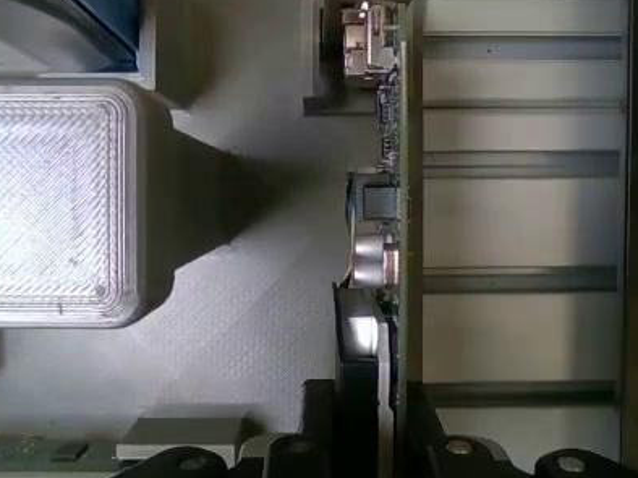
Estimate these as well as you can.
I'd like to know which is nearer the camera: the spot at (70, 433) or the gpu @ (378, 214).
A. the spot at (70, 433)
B. the gpu @ (378, 214)
B. the gpu @ (378, 214)
I'd like the distance from the camera to the spot at (625, 206).
A. 34cm
B. 11cm
C. 20cm
D. 59cm
C. 20cm
I'd like to know the distance between the spot at (70, 433) and the gpu @ (378, 214).
A. 20cm
B. 9cm
C. 14cm
D. 6cm
C. 14cm
